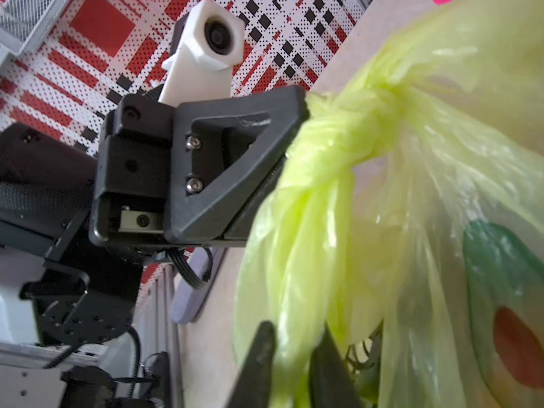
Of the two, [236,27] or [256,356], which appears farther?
[236,27]

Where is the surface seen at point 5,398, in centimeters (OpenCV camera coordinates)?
(-26.0, 17.7, 30.8)

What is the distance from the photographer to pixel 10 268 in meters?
0.226

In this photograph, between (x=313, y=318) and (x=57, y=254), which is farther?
(x=57, y=254)

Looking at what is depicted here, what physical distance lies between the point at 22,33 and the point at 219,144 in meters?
0.477

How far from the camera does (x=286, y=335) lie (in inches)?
3.16

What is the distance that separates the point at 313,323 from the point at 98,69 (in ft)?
1.903

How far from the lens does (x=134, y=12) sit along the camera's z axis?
483 mm

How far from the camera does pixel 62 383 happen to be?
0.350m

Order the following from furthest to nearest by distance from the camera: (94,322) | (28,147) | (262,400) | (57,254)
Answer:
(94,322) → (57,254) → (28,147) → (262,400)

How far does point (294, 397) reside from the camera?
0.256 ft

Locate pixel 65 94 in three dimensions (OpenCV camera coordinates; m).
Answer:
(-0.354, -0.178, 0.499)

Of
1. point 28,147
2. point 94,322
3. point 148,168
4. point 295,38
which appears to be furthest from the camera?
point 295,38

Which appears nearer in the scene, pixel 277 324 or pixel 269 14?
pixel 277 324

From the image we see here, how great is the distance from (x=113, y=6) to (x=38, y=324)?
47.0 centimetres

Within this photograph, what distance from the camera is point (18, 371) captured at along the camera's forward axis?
0.325 metres

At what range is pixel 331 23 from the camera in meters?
0.606

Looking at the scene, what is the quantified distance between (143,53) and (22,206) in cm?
43.2

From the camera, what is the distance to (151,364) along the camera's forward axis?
19.71 inches

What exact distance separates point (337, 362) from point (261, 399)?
21 mm

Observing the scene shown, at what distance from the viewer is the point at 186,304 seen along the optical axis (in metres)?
0.478

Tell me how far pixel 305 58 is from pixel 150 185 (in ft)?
1.881

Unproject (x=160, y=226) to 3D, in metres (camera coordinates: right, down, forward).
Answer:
(-0.057, 0.010, 0.150)
